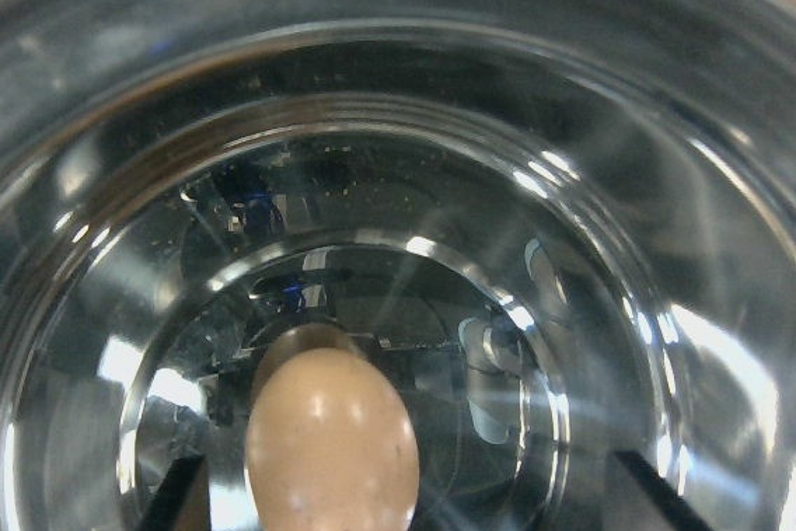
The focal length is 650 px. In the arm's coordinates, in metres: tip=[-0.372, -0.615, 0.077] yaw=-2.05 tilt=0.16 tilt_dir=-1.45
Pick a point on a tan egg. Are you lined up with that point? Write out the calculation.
Tan egg: pixel (330, 444)
Spot straight below the gripper: (401, 468)
Offset right in the picture ≈ -0.019 m
Offset up in the picture ≈ 0.010 m
Picture right, in the arm's axes = (cos(yaw), sin(yaw)) = (cos(-2.05), sin(-2.05)) = (-0.461, -0.887)
Picture up, in the arm's axes = (-sin(yaw), cos(yaw)) = (0.887, -0.461)
Move = offset right × picture right + offset up × picture up = -0.019 × (-0.461, -0.887) + 0.010 × (0.887, -0.461) = (0.018, 0.012) m
New position = tip + move = (-0.372, -0.615) + (0.018, 0.012) = (-0.354, -0.603) m
Length of the move = √(0.018² + 0.012²) = 0.022 m
Lined up (within 0.02 m)? 0.022 ≥ 0.02, so no
